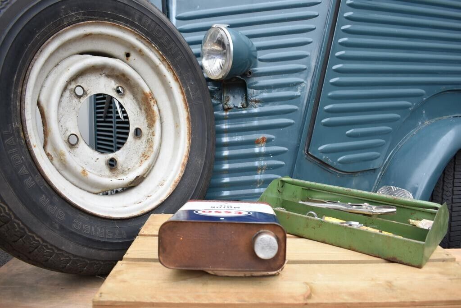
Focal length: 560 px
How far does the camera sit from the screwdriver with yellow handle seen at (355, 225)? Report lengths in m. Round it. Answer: Somewhere near 1.11m.
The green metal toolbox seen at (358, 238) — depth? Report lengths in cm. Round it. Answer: Its depth is about 104cm.
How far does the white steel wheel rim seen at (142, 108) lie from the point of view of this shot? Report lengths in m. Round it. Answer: 1.37m from the camera.
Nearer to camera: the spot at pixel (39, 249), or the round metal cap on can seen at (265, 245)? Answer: The round metal cap on can seen at (265, 245) sits closer.
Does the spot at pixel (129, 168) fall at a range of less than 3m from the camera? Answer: Yep.
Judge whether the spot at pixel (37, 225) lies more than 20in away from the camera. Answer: Yep.
